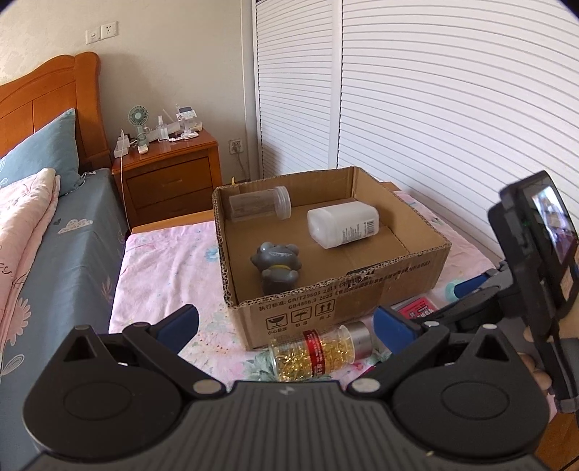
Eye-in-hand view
### What's the z-distance of the spot at column 255, row 110 from the camera? [cm] No need to be exact.
141cm.

### What's the z-distance of the spot at column 158, row 184 from the camera? [cm] No need to be exact.
104cm.

### What's the z-distance of the spot at column 438, row 97 from the camera? [cm] No need to be exact.
46cm.

### What's the z-distance of the spot at column 177, row 132 from the camera? [cm] No need to be exact.
118cm.

### What's the z-distance of the spot at column 445, row 344 from the camera? [cm] No need to be exact.
8cm.

### What's the z-distance of the spot at column 273, row 58 from the camera? [cm] No need to be exact.
106cm.

